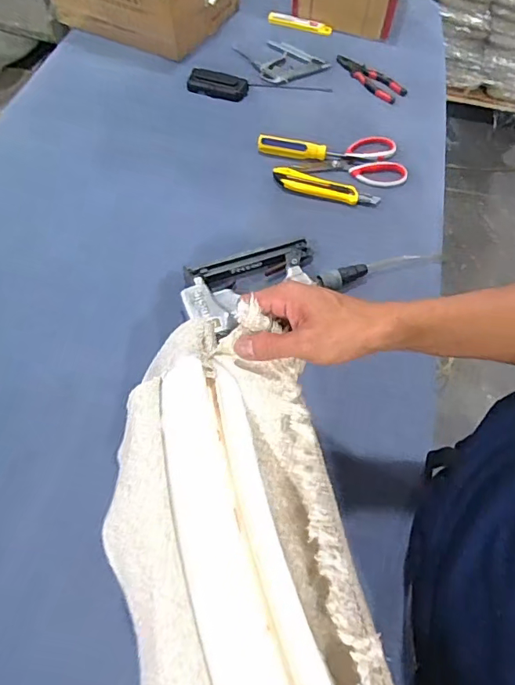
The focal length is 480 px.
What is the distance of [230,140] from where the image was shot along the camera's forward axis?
796mm

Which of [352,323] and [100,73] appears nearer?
[352,323]

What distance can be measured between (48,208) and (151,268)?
176 millimetres

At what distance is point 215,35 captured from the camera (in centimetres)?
91.2

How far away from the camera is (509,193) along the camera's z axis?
1.694 m

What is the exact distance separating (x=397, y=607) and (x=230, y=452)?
261mm

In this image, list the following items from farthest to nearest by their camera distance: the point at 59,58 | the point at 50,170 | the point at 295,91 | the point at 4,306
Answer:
the point at 59,58
the point at 295,91
the point at 50,170
the point at 4,306

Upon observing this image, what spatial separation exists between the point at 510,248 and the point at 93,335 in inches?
57.53

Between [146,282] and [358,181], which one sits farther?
[358,181]

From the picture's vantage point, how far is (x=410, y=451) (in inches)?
22.64

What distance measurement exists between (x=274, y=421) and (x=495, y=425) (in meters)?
0.188

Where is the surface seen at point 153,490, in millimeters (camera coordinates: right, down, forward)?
(-79, 112, 403)

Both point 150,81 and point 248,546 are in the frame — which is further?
point 150,81

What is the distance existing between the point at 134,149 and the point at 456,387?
60.4cm

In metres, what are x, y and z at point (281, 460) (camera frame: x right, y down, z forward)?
(0.021, 0.092, 0.404)

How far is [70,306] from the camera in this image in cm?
64.8

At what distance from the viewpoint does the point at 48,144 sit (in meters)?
0.760

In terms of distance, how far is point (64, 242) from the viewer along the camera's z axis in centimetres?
68.0

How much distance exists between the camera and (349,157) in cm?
76.9

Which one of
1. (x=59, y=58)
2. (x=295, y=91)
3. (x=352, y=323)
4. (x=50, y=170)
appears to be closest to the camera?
(x=352, y=323)

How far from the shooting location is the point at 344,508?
55.6 cm

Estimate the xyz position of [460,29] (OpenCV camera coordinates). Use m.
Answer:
(0.744, -1.151, 1.581)

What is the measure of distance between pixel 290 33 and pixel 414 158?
0.407 metres
